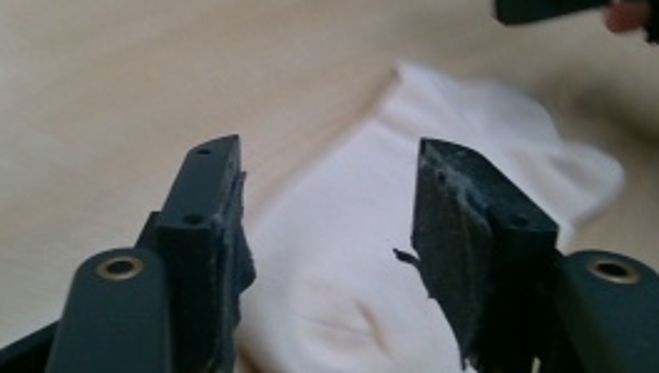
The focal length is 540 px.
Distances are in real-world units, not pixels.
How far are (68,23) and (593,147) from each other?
0.233 m

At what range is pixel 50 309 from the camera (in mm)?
117

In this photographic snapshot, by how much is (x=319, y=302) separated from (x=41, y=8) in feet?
0.458

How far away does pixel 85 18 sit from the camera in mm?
183

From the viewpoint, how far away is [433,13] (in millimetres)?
297

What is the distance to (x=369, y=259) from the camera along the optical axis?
15.9cm

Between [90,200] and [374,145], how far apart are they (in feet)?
0.328

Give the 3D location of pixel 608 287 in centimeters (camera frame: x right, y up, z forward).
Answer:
(3.4, -1.2, 7.0)

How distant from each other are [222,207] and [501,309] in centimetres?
4.3

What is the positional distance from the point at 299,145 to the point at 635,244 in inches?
5.62

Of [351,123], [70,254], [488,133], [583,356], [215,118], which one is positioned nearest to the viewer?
[583,356]

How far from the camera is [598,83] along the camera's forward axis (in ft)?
1.050

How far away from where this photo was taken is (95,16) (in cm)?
18.6

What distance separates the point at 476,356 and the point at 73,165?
0.114 m

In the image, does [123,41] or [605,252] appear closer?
[605,252]

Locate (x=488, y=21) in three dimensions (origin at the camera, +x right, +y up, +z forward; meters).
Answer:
(0.091, 0.096, 0.318)

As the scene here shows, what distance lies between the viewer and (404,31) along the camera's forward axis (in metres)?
0.270

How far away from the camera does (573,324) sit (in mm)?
69

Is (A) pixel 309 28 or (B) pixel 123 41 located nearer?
(B) pixel 123 41

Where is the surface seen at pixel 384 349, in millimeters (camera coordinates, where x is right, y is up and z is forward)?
(13, -41, 140)

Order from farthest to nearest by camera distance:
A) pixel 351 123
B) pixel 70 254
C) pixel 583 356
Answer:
pixel 351 123
pixel 70 254
pixel 583 356

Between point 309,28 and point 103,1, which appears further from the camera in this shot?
point 309,28

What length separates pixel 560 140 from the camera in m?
0.252
